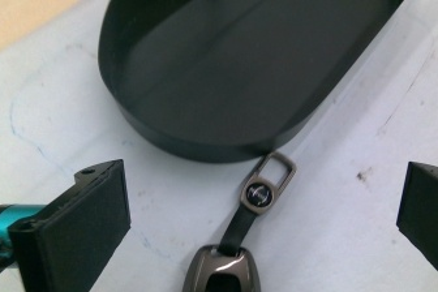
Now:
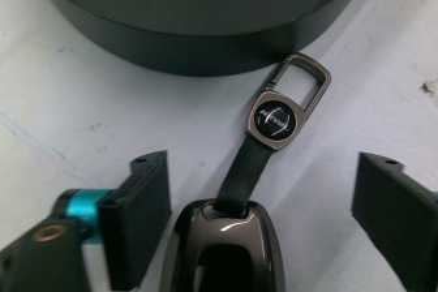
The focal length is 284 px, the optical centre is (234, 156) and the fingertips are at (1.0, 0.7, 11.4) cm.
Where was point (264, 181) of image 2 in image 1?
[251, 235]
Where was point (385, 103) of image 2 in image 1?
[333, 185]
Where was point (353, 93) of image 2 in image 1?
[312, 177]
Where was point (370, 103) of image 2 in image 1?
[323, 185]
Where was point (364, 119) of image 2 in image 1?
[319, 195]
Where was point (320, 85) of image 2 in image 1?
[289, 172]
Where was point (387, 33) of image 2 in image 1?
[334, 139]
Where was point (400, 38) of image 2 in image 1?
[343, 143]
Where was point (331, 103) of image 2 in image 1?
[297, 184]
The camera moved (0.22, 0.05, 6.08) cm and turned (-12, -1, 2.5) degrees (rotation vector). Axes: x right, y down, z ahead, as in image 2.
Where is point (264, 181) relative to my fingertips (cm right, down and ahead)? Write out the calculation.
Same point in image 1: (251, 235)
Lens distortion: small
Without the rotation = (251, 235) rotated by (12, 1, -2.5) degrees = (257, 173)
Parallax in y = 173 - 181 = -8 px, too small to triangulate
Depth by eye ~ 11.2 cm
Right of the camera = (x - centre x) * depth / focal length = (264 - 234) * 11.2 / 284 = 1.2 cm
Down from the camera = (y - centre y) * depth / focal length = (181 - 156) * 11.2 / 284 = 1.0 cm
Offset = (right, down, depth) - fingertips = (1.2, 1.0, 11.2) - (1.0, 0.7, 11.4) = (0.2, 0.3, -0.2) cm
Between the fingers? yes
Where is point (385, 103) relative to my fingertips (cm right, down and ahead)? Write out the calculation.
Same point in image 1: (333, 185)
Lens distortion: small
Without the rotation = (333, 185) rotated by (12, 1, -2.5) degrees = (339, 121)
Parallax in x = 339 - 385 = -46 px
Pixels from centre = 339 - 234 = 105 px
Depth = (focal length * move right - pixels from centre * move ahead) / parallax = (284 * 0.22 - 105 * 6.08) / (-46) = (62.48 - 638.4) / (-46) = -575.92 / (-46) = 12.5 cm
Right of the camera = (x - centre x) * depth / focal length = (385 - 234) * 12.5 / 284 = 6.6 cm
Down from the camera = (y - centre y) * depth / focal length = (103 - 156) * 12.5 / 284 = -2.3 cm
Offset = (right, down, depth) - fingertips = (6.6, -2.3, 12.5) - (1.0, 0.7, 11.4) = (5.6, -3.0, 1.1) cm
Between the fingers? no
